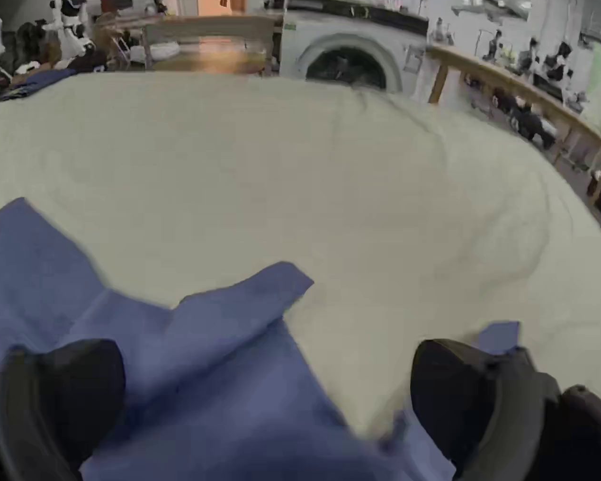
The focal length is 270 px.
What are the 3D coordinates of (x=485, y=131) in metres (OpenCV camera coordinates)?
(0.518, -0.277, 0.594)

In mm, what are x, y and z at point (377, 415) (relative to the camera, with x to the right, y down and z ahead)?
(54, 117, 154)

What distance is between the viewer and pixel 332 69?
97.9 cm

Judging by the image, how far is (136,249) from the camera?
211 millimetres

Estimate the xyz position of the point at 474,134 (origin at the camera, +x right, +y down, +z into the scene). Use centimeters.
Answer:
(44.2, -24.6, 54.9)

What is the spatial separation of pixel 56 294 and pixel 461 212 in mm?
447

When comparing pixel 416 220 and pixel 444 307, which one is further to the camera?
pixel 416 220

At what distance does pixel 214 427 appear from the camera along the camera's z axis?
0.133m

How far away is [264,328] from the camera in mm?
175

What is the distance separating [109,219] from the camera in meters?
0.228

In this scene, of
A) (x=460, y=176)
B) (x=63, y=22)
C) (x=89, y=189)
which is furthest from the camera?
(x=63, y=22)

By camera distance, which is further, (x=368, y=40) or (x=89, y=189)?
(x=368, y=40)

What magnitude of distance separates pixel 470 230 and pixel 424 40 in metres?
0.963

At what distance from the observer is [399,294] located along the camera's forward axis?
0.222m

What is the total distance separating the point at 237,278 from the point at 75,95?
74.9 centimetres

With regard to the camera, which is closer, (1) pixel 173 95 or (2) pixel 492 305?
(2) pixel 492 305

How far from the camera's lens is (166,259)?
211mm

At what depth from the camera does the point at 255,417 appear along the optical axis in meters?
0.143

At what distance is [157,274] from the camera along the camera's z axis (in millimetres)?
200

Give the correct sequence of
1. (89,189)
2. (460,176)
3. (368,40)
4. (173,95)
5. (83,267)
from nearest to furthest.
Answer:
(83,267) → (89,189) → (460,176) → (173,95) → (368,40)

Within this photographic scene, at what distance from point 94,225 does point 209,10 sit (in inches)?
275.21

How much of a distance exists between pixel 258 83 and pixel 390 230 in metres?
0.553

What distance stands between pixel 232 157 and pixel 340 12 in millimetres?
907
